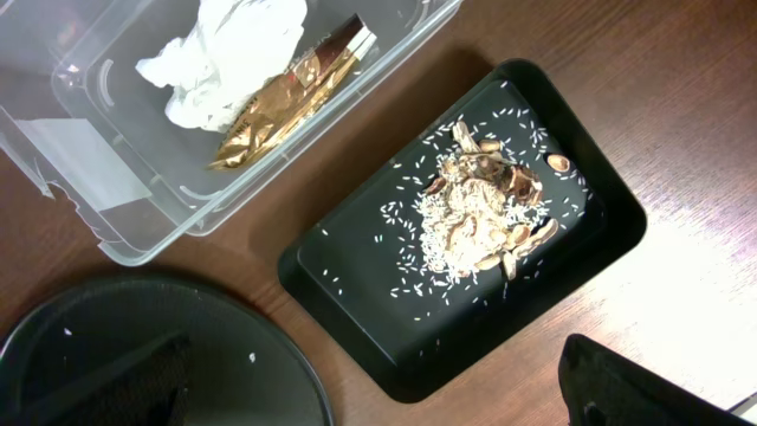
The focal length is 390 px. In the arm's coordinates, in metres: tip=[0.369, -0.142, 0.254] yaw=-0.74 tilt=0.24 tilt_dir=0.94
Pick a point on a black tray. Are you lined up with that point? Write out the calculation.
Black tray: pixel (414, 337)
Where the gripper would land: (384, 197)
Offset right in the picture ≈ 0.031 m
Offset up in the picture ≈ -0.141 m
Picture right, in the arm's axes = (cos(yaw), sin(yaw)) = (cos(-0.74), sin(-0.74)) = (0.738, -0.674)
Picture up, in the arm's axes = (-sin(yaw), cos(yaw)) = (0.674, 0.738)
Move = offset right × picture right + offset up × picture up = 0.031 × (0.738, -0.674) + (-0.141) × (0.674, 0.738) = (-0.072, -0.125) m
New position = tip + move = (0.369, -0.142) + (-0.072, -0.125) = (0.297, -0.267) m
Distance to move = √((-0.072)² + (-0.125)²) = 0.144 m
Lined up (within 0.02 m)? 0.144 ≥ 0.02, so no
